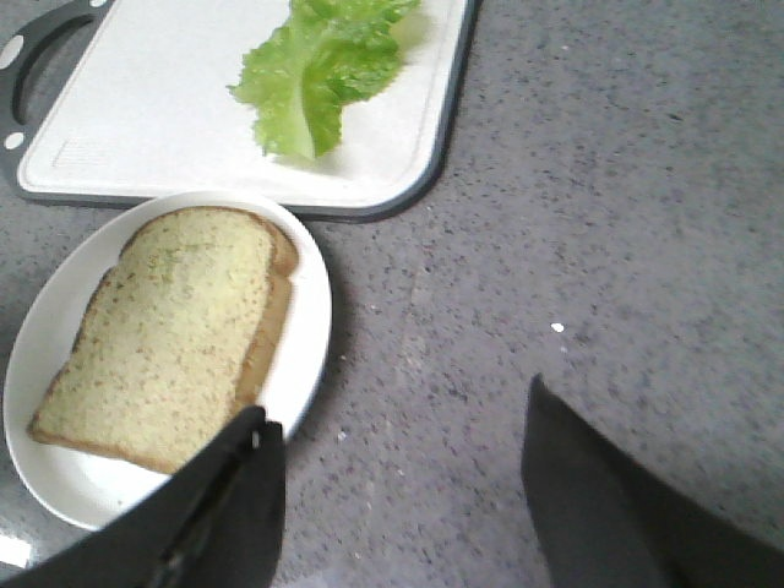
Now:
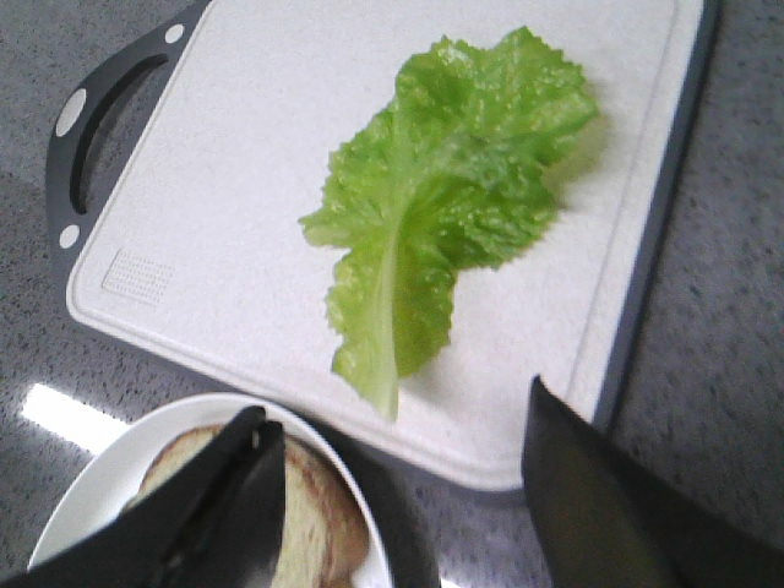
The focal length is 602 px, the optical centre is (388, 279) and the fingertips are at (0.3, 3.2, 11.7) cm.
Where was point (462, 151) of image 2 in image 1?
[339, 27]
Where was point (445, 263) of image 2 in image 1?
[334, 97]
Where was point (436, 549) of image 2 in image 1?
[343, 251]
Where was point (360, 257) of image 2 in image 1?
[275, 99]
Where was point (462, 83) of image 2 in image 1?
[335, 6]
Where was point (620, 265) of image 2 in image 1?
[440, 86]
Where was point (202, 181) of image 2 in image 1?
[137, 88]
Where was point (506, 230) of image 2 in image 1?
[371, 77]
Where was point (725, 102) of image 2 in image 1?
[491, 7]
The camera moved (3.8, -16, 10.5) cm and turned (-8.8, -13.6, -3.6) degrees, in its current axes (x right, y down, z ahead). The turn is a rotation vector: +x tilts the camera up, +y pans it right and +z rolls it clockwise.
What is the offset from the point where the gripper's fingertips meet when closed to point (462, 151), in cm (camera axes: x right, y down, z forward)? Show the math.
Match in image 1: (339, 27)
Lens distortion: small
With the camera's turn undone = (339, 27) rotated by (8.8, 13.6, 3.6) degrees = (506, -93)
Parallax in y = -93 - 151 = -244 px
Pixels from centre = -93 - 279 = -372 px
Depth = (focal length * move down - pixels from centre * move ahead) / parallax = (602 * (-16) - (-372) * 10.5) / (-244) = (-9632 - (-3906)) / (-244) = -5726 / (-244) = 23.5 cm
Right of the camera = (x - centre x) * depth / focal length = (462 - 388) * 23.5 / 602 = 2.9 cm
Down from the camera = (y - centre y) * depth / focal length = (151 - 279) * 23.5 / 602 = -5.0 cm
Offset = (right, down, depth) - fingertips = (2.9, -5.0, 23.5) - (0.3, 3.2, 11.7) = (2.6, -8.2, 11.8) cm
Between the fingers? no
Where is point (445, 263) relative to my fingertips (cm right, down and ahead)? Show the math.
Match in image 1: (334, 97)
Lens distortion: small
With the camera's turn undone = (334, 97) rotated by (8.8, 13.6, 3.6) degrees = (495, -11)
Parallax in y = -11 - 263 = -274 px
Pixels from centre = -11 - 279 = -290 px
Depth = (focal length * move down - pixels from centre * move ahead) / parallax = (602 * (-16) - (-290) * 10.5) / (-274) = (-9632 - (-3045)) / (-274) = -6587 / (-274) = 24.0 cm
Right of the camera = (x - centre x) * depth / focal length = (445 - 388) * 24.0 / 602 = 2.3 cm
Down from the camera = (y - centre y) * depth / focal length = (263 - 279) * 24.0 / 602 = -0.6 cm
Offset = (right, down, depth) - fingertips = (2.3, -0.6, 24.0) - (0.3, 3.2, 11.7) = (2.0, -3.8, 12.3) cm
Between the fingers? no
